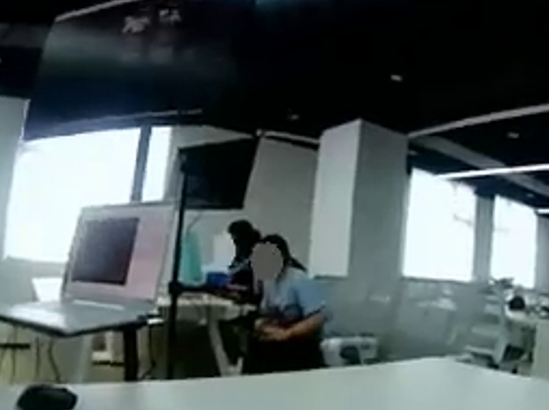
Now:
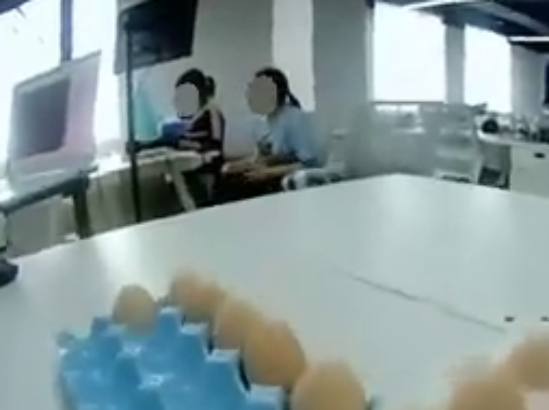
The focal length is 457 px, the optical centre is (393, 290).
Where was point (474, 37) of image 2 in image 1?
[503, 210]
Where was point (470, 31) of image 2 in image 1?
[499, 203]
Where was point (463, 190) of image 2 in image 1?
[500, 381]
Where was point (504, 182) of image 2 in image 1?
[528, 359]
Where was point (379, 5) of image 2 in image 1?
[416, 173]
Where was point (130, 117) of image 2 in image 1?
[177, 258]
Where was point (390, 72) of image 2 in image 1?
[420, 241]
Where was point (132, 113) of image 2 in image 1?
[179, 254]
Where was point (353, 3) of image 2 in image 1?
[393, 169]
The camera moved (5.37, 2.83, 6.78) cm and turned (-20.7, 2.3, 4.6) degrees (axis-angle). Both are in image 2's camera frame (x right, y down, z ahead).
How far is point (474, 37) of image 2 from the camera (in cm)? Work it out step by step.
Match in image 1: (503, 210)
Lens distortion: too large to triangulate
Estimated depth: about 557.8 cm
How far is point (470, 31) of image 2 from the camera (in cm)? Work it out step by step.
Match in image 1: (499, 203)
Lens distortion: too large to triangulate
Estimated depth: about 550.7 cm
